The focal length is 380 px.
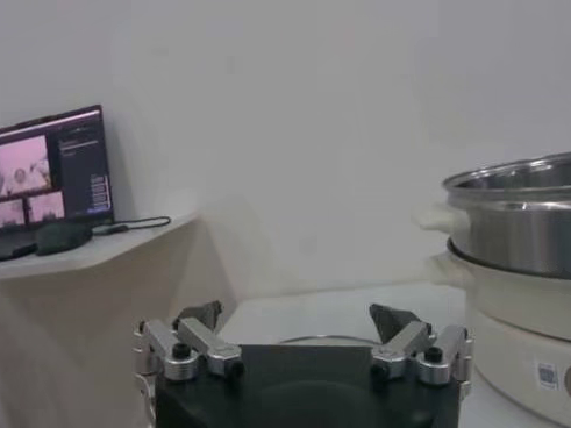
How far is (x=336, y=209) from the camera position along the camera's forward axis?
758 millimetres

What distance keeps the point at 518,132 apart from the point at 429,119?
0.149 metres

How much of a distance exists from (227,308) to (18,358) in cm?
62.5

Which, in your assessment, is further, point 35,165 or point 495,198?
point 35,165

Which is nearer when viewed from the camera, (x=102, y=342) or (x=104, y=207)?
(x=104, y=207)

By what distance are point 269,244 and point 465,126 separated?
43.5 centimetres

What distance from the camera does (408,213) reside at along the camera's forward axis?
2.392ft

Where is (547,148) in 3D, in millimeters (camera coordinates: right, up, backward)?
(450, 113, -656)

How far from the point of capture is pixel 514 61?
652 millimetres

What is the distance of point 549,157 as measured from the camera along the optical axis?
491 mm

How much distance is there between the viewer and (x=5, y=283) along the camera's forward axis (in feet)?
3.168

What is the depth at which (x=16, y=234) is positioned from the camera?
811 mm

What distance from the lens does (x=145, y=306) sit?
88.6 centimetres

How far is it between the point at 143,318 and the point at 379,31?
2.594 feet

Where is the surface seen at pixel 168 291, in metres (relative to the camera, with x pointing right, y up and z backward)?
(-0.267, -0.176, -0.867)

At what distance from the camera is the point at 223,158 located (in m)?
0.793

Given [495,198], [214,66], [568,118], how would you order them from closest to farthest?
1. [495,198]
2. [568,118]
3. [214,66]

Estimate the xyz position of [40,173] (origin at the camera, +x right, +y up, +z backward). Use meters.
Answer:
(-0.549, 0.090, -0.845)

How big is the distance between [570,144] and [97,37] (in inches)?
37.16

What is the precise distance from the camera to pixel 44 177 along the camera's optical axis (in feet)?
2.763

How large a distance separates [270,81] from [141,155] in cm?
32.4

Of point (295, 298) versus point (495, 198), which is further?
point (295, 298)

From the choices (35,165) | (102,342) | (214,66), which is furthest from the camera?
(102,342)
